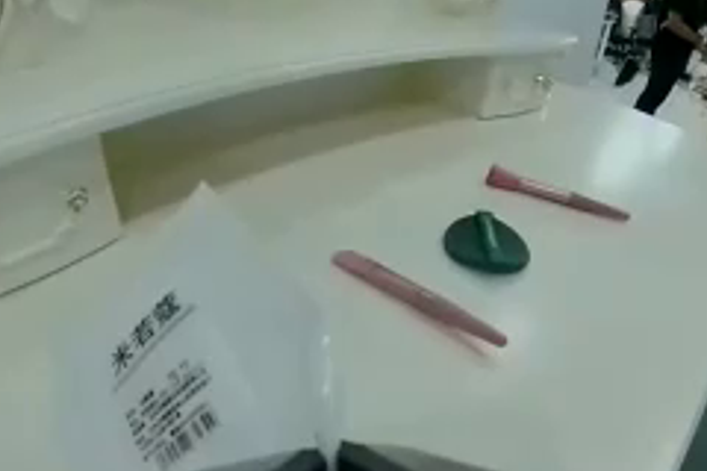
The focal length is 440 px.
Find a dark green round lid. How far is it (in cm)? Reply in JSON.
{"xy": [484, 248], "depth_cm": 26.0}
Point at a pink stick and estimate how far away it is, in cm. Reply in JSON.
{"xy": [416, 301], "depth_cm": 23.5}
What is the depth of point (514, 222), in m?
0.307
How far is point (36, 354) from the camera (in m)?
0.196
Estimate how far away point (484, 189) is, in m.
0.342
